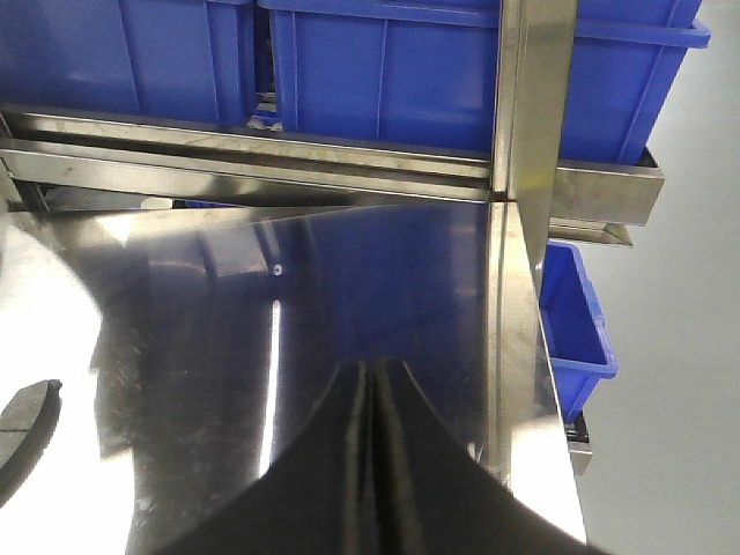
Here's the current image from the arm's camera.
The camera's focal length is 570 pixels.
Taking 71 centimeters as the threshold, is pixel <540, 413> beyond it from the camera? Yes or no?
no
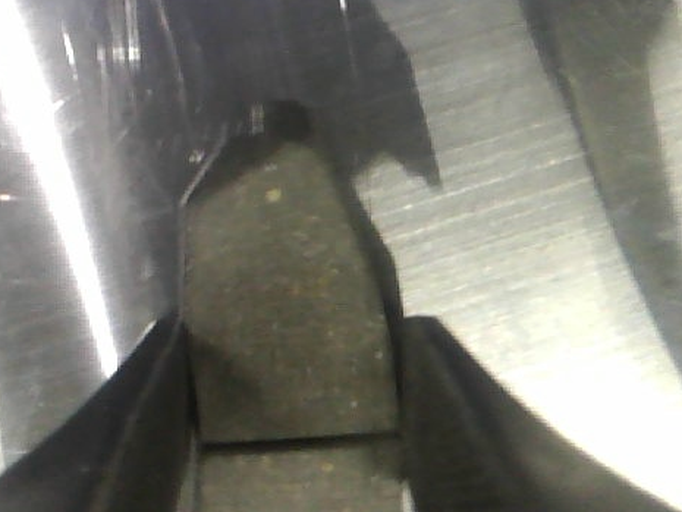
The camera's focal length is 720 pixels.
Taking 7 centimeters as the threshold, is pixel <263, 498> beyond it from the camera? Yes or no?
yes
